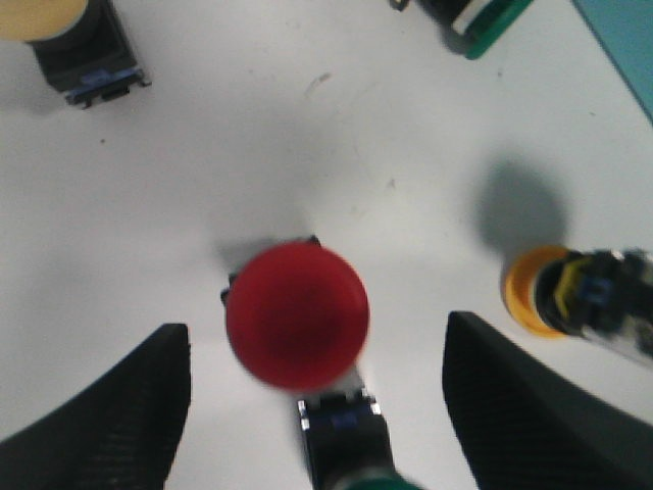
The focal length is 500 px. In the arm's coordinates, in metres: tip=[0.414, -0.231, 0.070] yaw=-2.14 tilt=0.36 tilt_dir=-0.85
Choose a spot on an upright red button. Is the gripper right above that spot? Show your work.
Upright red button: pixel (296, 314)
Spot straight below the gripper: (314, 345)
Gap right in the picture ≈ -0.005 m
Gap up in the picture ≈ 0.008 m
Picture right, in the arm's axes = (cos(yaw), sin(yaw)) = (cos(-2.14), sin(-2.14)) = (-0.539, -0.842)
Picture up, in the arm's axes = (-sin(yaw), cos(yaw)) = (0.842, -0.539)
Move = gap right × picture right + gap up × picture up = -0.005 × (-0.539, -0.842) + 0.008 × (0.842, -0.539) = (0.009, 0.000) m
Goal = tip + move = (0.414, -0.231) + (0.009, 0.000) = (0.423, -0.231) m
Length of the move = √(0.009² + 0.000²) = 0.009 m
Lined up (within 0.02 m)? 0.009 < 0.02, so yes
